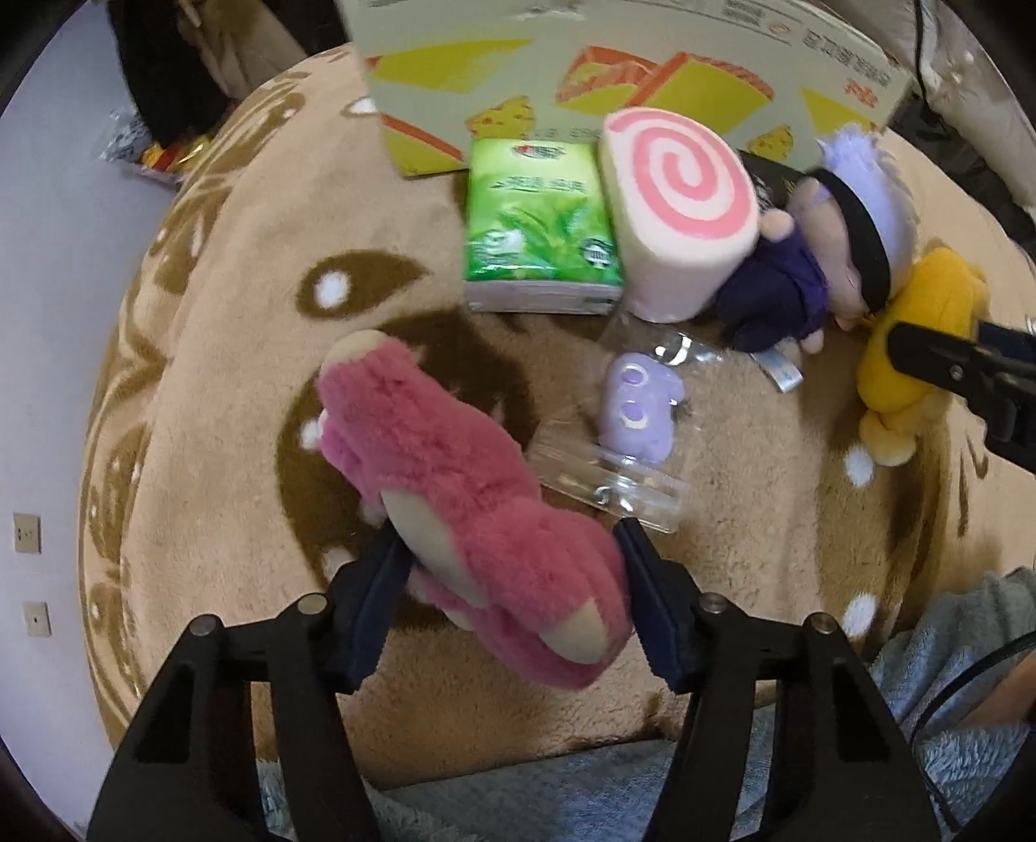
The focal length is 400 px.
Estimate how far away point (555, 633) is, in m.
0.077
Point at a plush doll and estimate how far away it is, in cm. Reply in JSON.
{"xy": [526, 574], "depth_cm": 7.9}
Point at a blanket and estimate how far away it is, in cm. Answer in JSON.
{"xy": [292, 241], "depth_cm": 16.0}
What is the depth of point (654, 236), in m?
0.104
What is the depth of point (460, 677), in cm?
12.8
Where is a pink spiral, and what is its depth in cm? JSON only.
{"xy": [685, 133], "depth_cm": 10.8}
